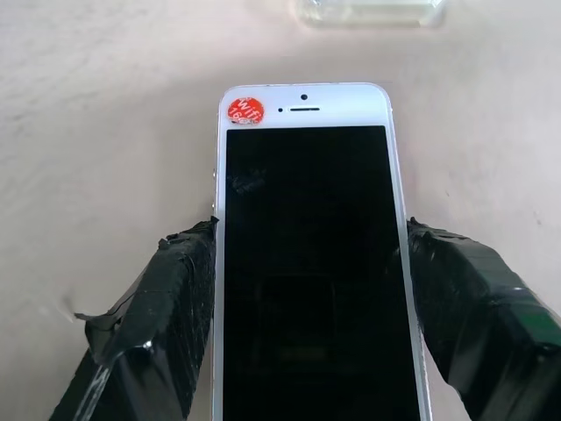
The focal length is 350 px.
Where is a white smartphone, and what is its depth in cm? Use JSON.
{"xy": [316, 339], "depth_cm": 9.0}
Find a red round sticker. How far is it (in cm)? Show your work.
Position in the image: (246, 110)
Edges: (228, 110), (263, 110)
Span in the image = 263 - 228 = 35 px
Real span ≈ 1.1 cm
Distance = focal length × real span / span in the image = 350 × 1.1 / 35 = 11.0 cm
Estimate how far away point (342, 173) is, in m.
0.106
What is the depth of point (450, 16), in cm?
14.1
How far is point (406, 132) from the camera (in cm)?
12.2
